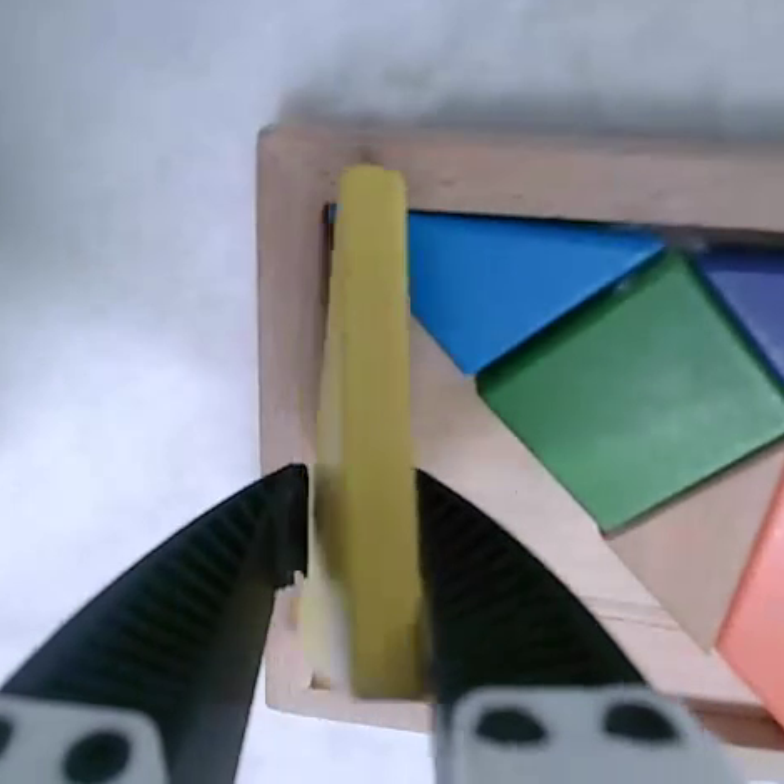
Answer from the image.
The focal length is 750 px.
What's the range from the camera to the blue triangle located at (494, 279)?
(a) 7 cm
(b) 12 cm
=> b
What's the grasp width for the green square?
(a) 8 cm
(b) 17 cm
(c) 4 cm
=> c
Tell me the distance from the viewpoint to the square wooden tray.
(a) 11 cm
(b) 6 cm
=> a
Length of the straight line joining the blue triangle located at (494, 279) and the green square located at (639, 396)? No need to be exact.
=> 3 cm
